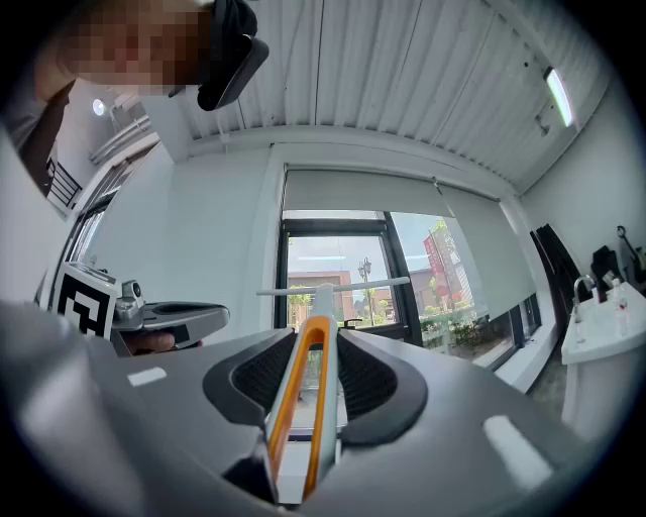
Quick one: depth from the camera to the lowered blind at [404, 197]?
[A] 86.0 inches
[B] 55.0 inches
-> B
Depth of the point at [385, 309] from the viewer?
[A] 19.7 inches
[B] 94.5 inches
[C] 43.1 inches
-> C
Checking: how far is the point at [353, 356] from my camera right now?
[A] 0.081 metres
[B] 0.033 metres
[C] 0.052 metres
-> A
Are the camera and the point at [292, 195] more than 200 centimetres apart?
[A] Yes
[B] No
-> B
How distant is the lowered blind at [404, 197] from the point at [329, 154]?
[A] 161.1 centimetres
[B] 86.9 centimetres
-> B
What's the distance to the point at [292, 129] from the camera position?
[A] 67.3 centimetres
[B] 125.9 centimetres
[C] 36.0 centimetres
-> B
